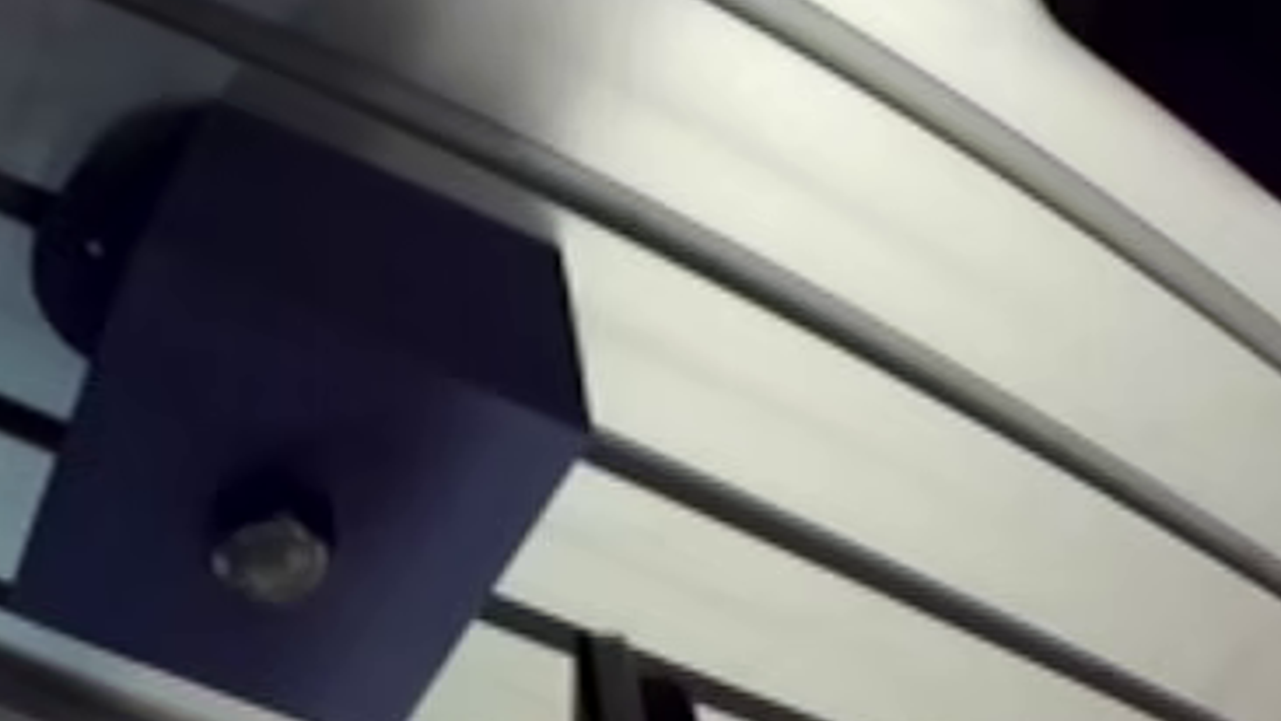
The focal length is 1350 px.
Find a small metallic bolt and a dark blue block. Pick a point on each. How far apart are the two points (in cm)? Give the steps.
Small metallic bolt: pixel (271, 561), depth ≈ 20.9 cm
Dark blue block: pixel (330, 386), depth ≈ 20.1 cm
Gap across the image ≈ 2.9 cm
Depth gap = 20.9 - 20.1 = 0.8 cm
Straight-line distance = sqrt(gap across the image^2 + depth gap^2) = sqrt(2.9^2 + 0.8^2) = 3.0 cm
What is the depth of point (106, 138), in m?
0.25
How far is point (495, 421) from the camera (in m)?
0.20
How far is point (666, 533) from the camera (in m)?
0.30
